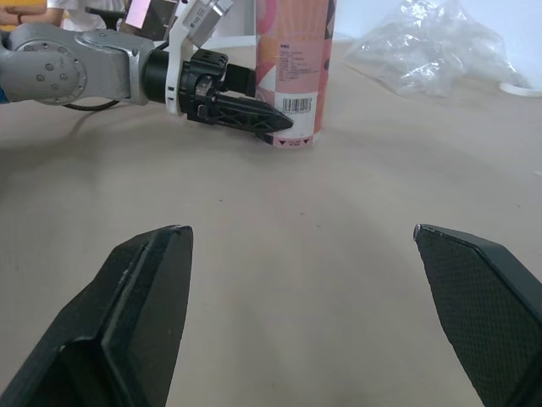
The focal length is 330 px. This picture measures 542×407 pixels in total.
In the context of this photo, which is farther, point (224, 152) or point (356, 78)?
point (356, 78)

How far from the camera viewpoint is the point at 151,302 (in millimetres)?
64

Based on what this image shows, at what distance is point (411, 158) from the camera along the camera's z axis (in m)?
0.31

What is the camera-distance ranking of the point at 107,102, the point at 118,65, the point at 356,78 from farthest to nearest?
the point at 356,78, the point at 107,102, the point at 118,65

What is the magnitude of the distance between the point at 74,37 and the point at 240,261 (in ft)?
0.79

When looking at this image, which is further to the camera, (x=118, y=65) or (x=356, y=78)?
(x=356, y=78)

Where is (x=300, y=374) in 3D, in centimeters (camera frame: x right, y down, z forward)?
(1.1, 7.1, 13.8)

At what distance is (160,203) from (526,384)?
0.22 metres

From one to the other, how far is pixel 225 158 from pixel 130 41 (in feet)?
0.45

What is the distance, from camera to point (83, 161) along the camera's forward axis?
0.28 m

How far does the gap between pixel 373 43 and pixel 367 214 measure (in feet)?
1.45

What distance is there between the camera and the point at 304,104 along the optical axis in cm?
29.3

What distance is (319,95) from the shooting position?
29.2cm

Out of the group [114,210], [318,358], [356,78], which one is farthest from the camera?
[356,78]

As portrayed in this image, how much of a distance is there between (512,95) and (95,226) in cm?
57.5

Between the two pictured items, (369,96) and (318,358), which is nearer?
(318,358)

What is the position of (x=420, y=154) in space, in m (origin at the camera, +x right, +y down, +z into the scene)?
(0.143, -0.048, 0.320)

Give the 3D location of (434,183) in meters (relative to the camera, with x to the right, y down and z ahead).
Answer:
(0.135, -0.018, 0.277)

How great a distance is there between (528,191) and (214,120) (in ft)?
0.90

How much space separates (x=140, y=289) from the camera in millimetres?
63

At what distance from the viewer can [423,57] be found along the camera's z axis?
0.50m

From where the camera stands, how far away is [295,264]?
0.19 meters

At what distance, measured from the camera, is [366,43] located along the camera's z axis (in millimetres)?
568
